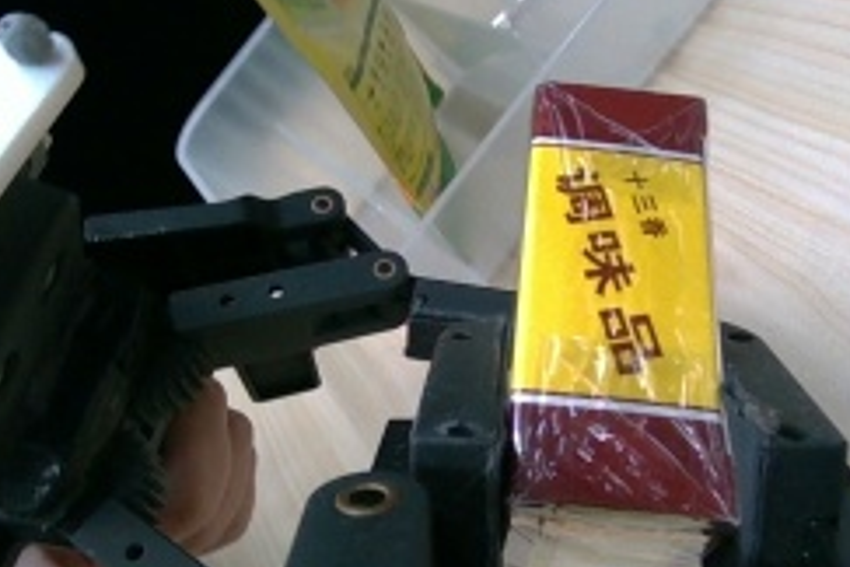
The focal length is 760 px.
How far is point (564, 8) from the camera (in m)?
0.38
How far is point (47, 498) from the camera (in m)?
0.13
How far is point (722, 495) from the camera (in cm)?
7.7
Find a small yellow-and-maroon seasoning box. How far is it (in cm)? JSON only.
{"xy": [624, 467], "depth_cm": 7.8}
